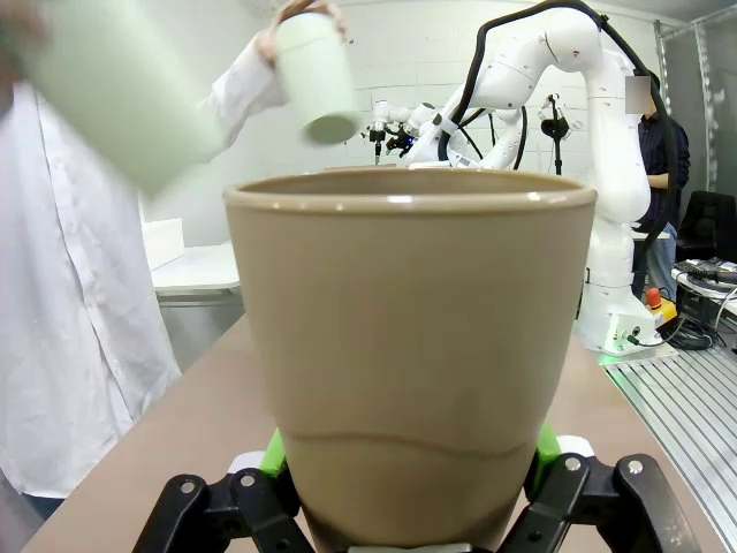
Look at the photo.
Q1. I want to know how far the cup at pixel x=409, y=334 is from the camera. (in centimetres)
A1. Depth: 6.3 centimetres.

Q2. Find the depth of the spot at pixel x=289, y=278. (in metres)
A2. It's about 0.065 metres away.

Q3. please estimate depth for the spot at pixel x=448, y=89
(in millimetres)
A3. 3397 millimetres, roughly.

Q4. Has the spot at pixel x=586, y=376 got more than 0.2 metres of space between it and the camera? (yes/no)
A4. yes

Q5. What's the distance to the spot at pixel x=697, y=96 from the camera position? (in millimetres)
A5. Roughly 2881 millimetres from the viewpoint.

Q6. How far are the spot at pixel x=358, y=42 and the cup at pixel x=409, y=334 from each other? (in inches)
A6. Approximately 152.7 inches.

